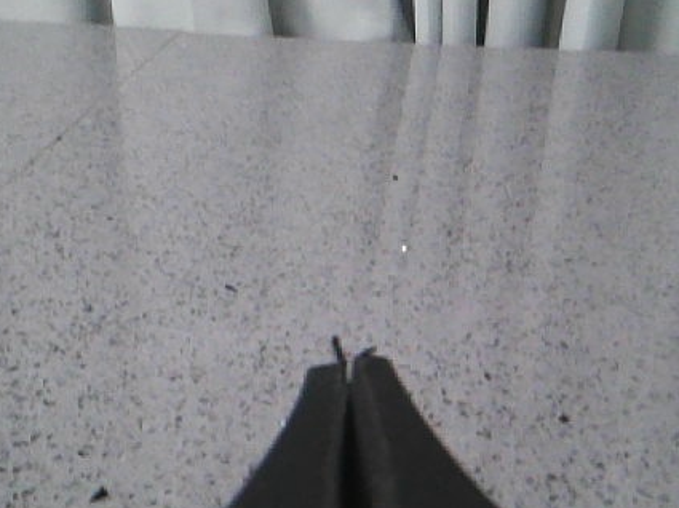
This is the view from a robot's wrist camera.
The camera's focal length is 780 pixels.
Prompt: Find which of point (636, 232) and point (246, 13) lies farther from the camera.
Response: point (246, 13)

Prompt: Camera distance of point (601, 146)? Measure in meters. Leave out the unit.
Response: 0.430

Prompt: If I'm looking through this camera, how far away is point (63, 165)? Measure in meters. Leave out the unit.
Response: 0.395

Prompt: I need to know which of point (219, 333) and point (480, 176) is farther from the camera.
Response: point (480, 176)

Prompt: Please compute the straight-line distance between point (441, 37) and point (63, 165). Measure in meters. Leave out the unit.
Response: 0.355

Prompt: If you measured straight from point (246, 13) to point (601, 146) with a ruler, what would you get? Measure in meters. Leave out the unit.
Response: 0.331

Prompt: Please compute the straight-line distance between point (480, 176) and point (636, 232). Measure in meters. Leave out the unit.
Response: 0.083

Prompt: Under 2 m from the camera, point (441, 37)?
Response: yes

